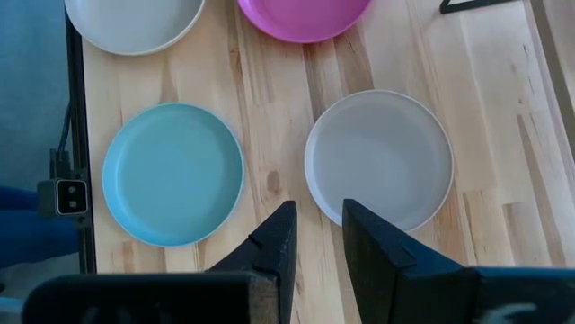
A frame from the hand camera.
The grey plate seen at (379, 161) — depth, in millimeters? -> 386 millimeters
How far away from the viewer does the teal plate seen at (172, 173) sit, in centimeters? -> 39.3 centimeters
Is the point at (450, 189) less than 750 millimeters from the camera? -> yes
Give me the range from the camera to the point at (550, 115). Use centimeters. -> 38.3 centimeters
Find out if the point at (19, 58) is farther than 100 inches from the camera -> no
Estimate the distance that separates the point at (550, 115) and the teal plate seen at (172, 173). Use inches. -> 20.1 inches
